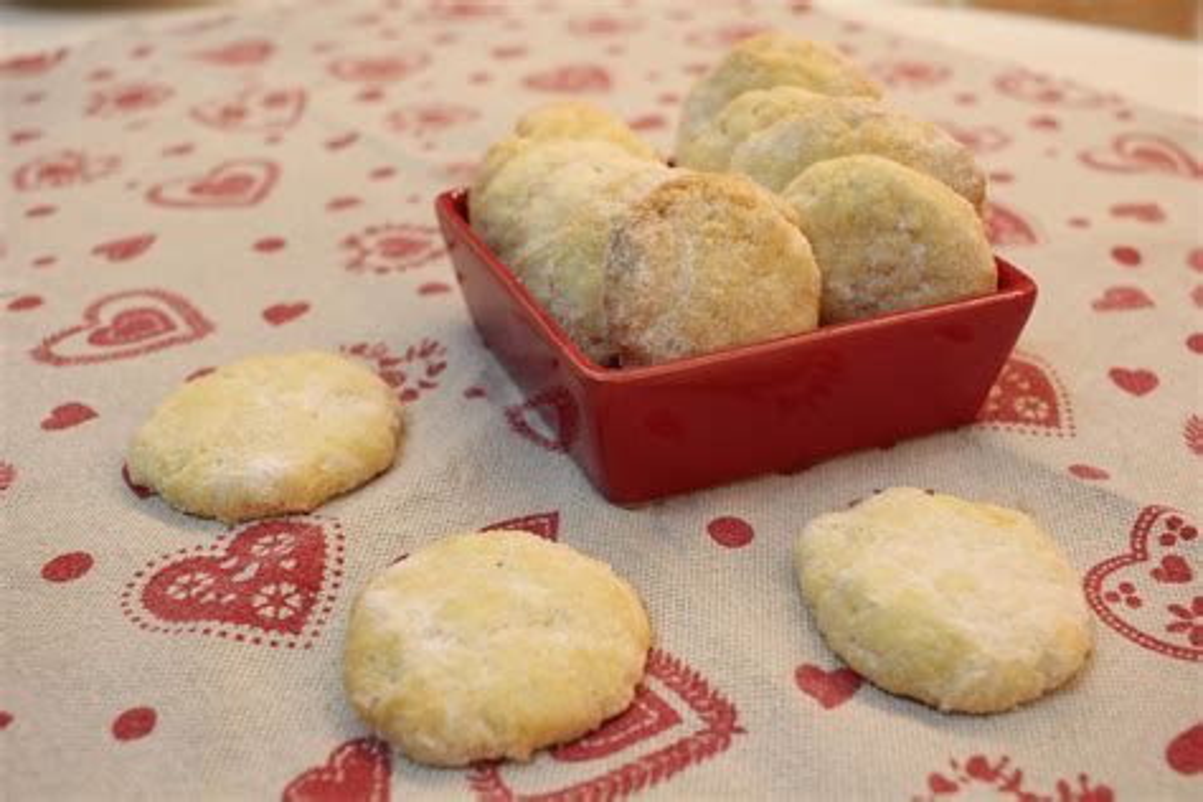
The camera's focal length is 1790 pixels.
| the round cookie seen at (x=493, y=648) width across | 6 centimetres. |
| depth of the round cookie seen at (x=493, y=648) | 35 centimetres. |
